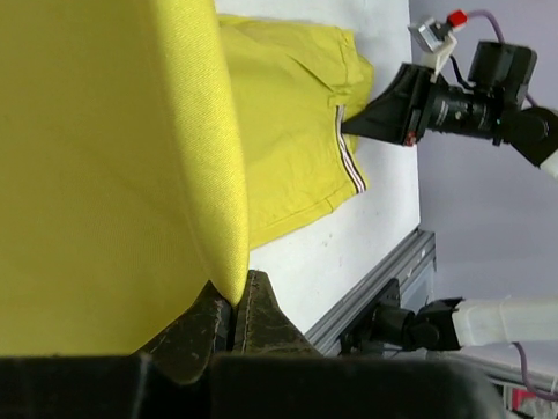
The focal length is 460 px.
Give me the depth of the fabric at pixel (72, 146). Reply in plain English. -> It's roughly 174 millimeters from the lens.
So which is further, pixel (302, 214) or pixel (194, 164)? Reply in plain English. -> Pixel (302, 214) is more distant.
How far would I have to move to get from the fabric at pixel (72, 146) to pixel (549, 208) in a straight line? Reply in plain English. -> It comes to 855 millimeters.
More than 600 millimeters between the camera and pixel (492, 277)? -> yes
Find the depth of pixel (280, 111). Reply in plain English. -> The camera is 509 millimeters from pixel (280, 111).
Is pixel (499, 311) located more distant from the camera compared to pixel (389, 50)? -> no
